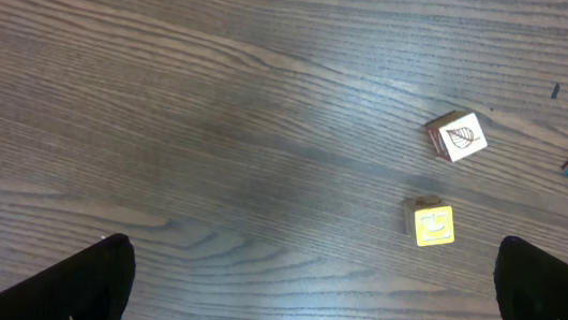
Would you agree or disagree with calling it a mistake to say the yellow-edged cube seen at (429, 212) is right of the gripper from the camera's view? Disagree
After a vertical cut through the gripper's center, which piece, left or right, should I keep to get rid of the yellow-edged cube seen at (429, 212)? Left
